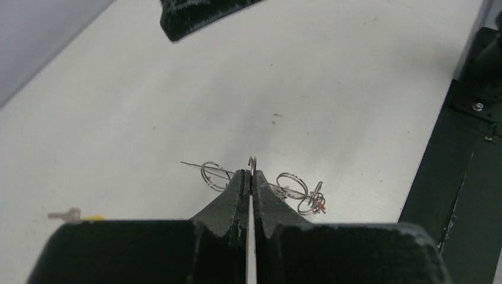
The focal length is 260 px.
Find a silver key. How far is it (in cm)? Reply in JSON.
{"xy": [70, 216], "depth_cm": 40.2}
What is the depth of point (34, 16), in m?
0.48
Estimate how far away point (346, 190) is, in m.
0.39
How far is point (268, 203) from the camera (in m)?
0.09
